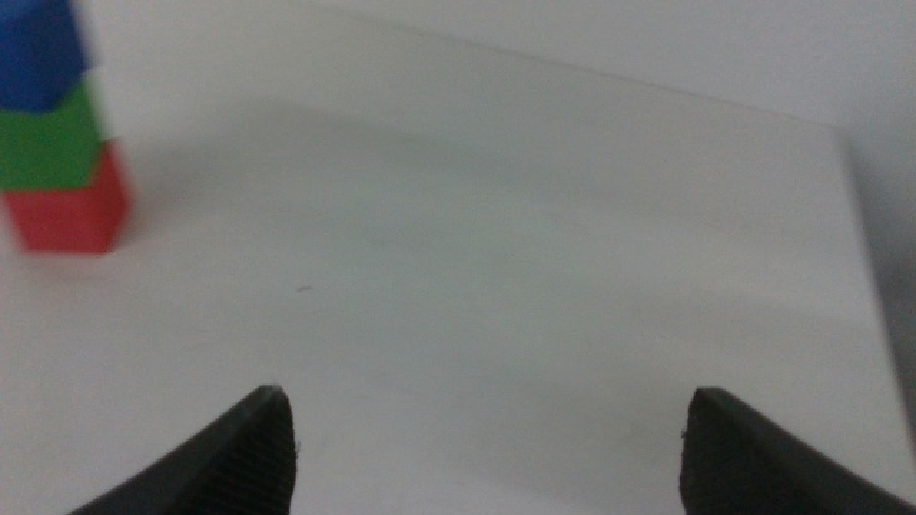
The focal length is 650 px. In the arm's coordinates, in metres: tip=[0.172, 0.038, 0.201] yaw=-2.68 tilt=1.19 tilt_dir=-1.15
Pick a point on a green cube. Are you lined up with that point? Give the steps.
Green cube: at (49, 142)
Going straight down, the gripper lands: below the picture
Offset right in the picture ≈ -0.210 m
Offset up in the picture ≈ 0.223 m
Picture right, in the arm's axes = (cos(yaw), sin(yaw)) = (cos(-2.68), sin(-2.68)) = (-0.895, -0.445)
Picture up, in the arm's axes = (-sin(yaw), cos(yaw)) = (0.445, -0.895)
Move = offset right · picture right + offset up · picture up = -0.210 · (-0.895, -0.445) + 0.223 · (0.445, -0.895) = (0.287, -0.106) m
Goal = tip + move = (0.172, 0.038) + (0.287, -0.106) = (0.459, -0.068) m
Distance to move = √(0.287² + (-0.106)²) = 0.306 m
Lined up (within 0.02 m)? 0.306 ≥ 0.02, so no
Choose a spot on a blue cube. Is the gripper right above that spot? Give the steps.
Blue cube: at (43, 59)
Going straight down, the gripper lands: below the picture
Offset right in the picture ≈ -0.206 m
Offset up in the picture ≈ 0.234 m
Picture right, in the arm's axes = (cos(yaw), sin(yaw)) = (cos(-2.68), sin(-2.68)) = (-0.895, -0.445)
Picture up, in the arm's axes = (-sin(yaw), cos(yaw)) = (0.445, -0.895)
Move = offset right · picture right + offset up · picture up = -0.206 · (-0.895, -0.445) + 0.234 · (0.445, -0.895) = (0.289, -0.118) m
Goal = tip + move = (0.172, 0.038) + (0.289, -0.118) = (0.461, -0.080) m
Distance to move = √(0.289² + (-0.118)²) = 0.312 m
Lined up (within 0.02 m)? 0.312 ≥ 0.02, so no
